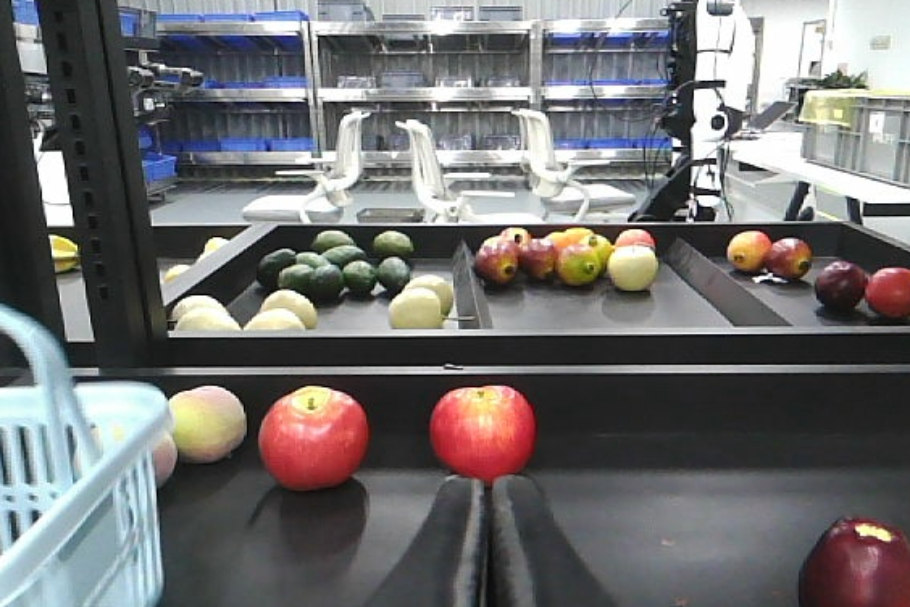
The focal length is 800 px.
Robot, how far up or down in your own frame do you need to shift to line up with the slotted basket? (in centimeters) 19.8 centimetres down
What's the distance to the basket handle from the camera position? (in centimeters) 47.0 centimetres
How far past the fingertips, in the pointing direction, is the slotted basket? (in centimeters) 25.8 centimetres
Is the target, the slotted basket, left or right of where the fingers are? Left
